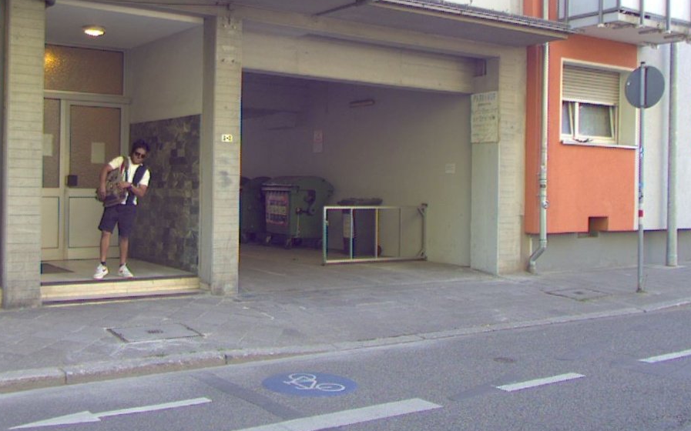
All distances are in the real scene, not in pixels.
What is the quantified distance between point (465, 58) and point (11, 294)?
329 inches

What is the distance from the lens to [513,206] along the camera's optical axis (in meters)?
13.0

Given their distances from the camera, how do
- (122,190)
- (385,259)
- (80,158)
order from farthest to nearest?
(385,259)
(80,158)
(122,190)

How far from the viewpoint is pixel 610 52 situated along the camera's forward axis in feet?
47.0

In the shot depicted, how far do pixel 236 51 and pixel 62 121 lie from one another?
2.74 metres

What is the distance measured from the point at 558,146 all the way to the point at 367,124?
11.7 ft

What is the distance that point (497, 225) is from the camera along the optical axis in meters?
12.8

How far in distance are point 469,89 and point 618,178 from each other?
137 inches

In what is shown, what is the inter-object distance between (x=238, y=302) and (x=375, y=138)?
687cm

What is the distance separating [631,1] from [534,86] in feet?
6.09

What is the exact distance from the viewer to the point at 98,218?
28.8 ft

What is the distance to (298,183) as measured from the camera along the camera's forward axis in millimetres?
15255

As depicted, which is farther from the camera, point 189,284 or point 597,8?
point 597,8

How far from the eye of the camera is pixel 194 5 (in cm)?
904

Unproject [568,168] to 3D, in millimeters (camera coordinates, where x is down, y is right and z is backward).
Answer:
(-787, 3670, -13659)

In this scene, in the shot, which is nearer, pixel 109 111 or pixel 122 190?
pixel 122 190

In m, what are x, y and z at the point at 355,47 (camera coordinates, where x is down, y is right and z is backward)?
(-2.41, 0.12, -11.40)

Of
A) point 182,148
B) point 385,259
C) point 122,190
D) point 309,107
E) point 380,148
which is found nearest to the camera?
point 122,190

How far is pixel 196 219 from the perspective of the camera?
373 inches

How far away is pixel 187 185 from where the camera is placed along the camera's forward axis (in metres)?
9.59

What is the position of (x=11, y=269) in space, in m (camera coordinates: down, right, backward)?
(0.58, -3.58, -7.74)

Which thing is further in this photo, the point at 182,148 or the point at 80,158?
the point at 80,158

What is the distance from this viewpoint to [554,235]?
13821 millimetres
